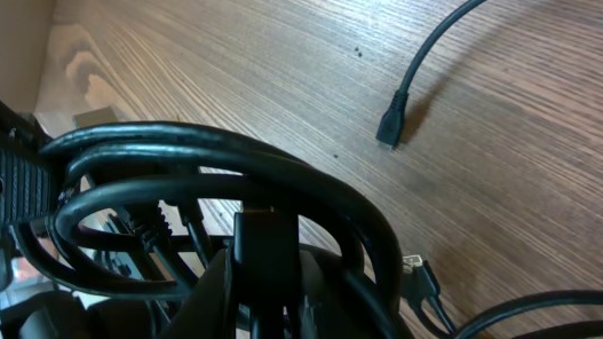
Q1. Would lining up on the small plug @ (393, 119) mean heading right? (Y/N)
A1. Y.

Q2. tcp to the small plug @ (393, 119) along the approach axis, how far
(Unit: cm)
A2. 16.2

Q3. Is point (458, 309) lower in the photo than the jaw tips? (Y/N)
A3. Y.

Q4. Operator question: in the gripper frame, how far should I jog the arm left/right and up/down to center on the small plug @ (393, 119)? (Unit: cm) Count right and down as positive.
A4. (8.4, 2.6)

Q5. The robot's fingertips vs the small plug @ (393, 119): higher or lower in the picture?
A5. Lower.

